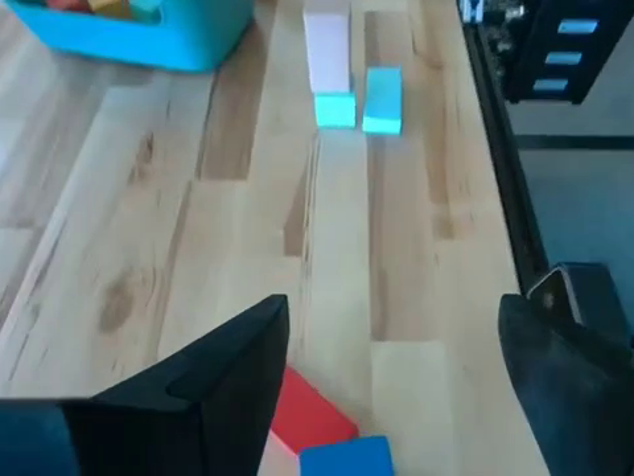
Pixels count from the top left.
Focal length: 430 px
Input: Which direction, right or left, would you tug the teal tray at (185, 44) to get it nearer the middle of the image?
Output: Right
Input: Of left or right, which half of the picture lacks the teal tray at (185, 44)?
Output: Right
